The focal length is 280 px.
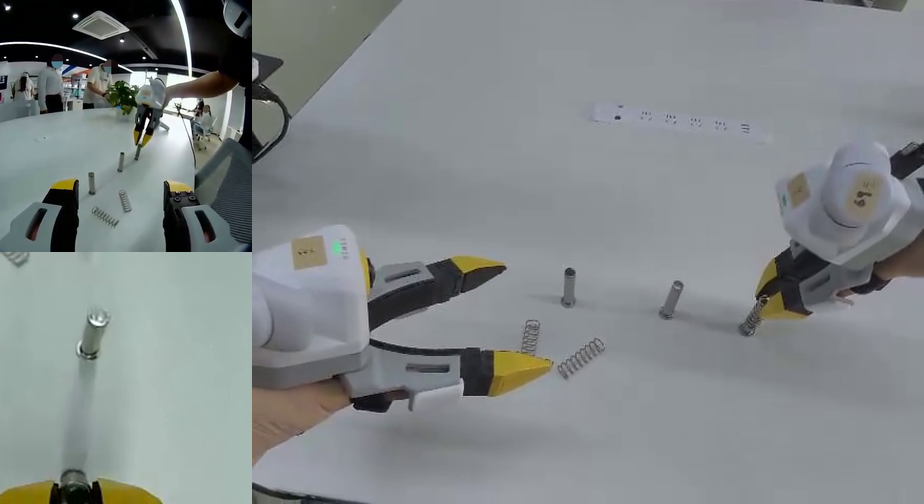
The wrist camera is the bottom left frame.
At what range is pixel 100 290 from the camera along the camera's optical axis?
0.205 m

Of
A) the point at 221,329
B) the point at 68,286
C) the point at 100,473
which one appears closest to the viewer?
the point at 100,473

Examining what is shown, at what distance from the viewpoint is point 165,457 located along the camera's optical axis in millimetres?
188

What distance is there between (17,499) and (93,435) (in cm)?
9.5

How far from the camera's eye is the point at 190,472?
0.623 ft

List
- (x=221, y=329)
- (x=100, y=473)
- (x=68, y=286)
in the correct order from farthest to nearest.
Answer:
1. (x=221, y=329)
2. (x=68, y=286)
3. (x=100, y=473)

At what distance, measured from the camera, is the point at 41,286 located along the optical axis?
0.636 ft

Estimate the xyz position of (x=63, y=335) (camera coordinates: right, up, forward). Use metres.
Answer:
(-0.044, 0.030, 0.189)

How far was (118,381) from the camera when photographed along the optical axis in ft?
0.629

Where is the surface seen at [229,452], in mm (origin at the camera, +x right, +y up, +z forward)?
(83, -58, 201)

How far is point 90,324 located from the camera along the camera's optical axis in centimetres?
13.9

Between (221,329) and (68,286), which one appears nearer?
(68,286)

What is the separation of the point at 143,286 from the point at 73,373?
0.301ft

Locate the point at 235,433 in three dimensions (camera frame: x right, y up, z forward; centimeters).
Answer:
(8.9, -4.4, 20.6)

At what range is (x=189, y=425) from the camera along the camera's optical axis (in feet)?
0.646

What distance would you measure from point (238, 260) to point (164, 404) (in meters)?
0.173

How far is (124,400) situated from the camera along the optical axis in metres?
0.189

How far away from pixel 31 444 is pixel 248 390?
0.573 ft

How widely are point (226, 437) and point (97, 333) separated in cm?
13.0

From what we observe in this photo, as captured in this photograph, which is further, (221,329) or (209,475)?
(221,329)

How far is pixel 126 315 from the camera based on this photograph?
0.205 m

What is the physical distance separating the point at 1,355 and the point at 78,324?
5.9 centimetres

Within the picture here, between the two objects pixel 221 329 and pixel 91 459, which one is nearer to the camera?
pixel 91 459
